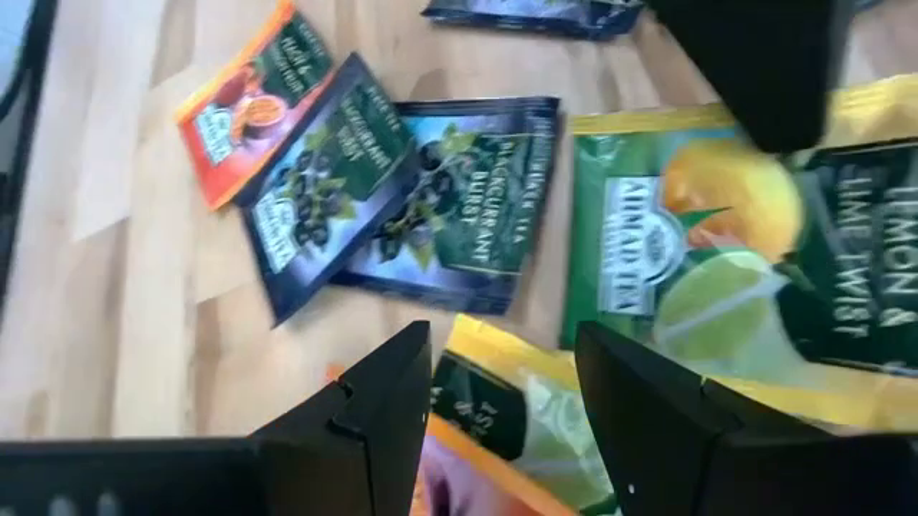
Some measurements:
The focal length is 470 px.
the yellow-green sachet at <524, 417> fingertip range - 0.020 metres
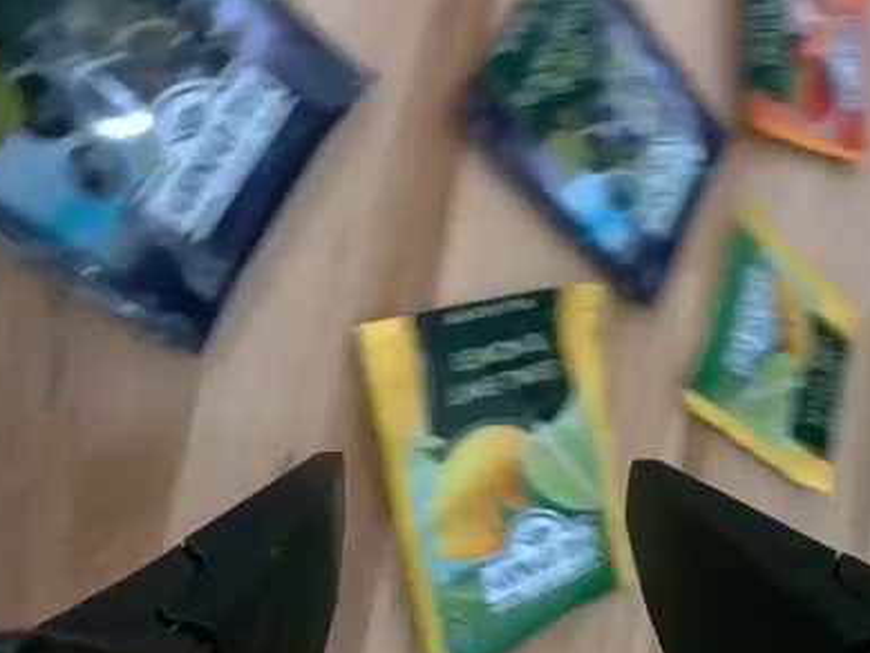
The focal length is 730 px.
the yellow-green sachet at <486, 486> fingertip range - 0.048 metres
